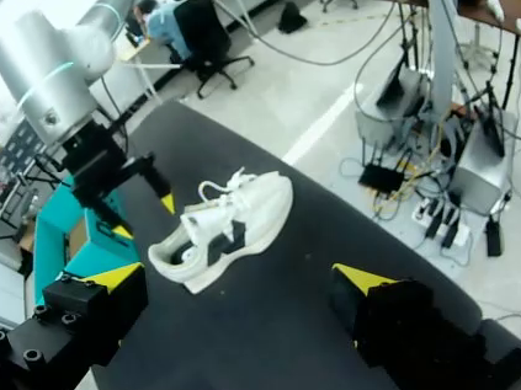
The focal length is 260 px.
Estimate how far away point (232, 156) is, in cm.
64.0
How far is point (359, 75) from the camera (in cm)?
170.2
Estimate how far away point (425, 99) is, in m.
1.004
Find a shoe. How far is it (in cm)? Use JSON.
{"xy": [232, 226], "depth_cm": 42.9}
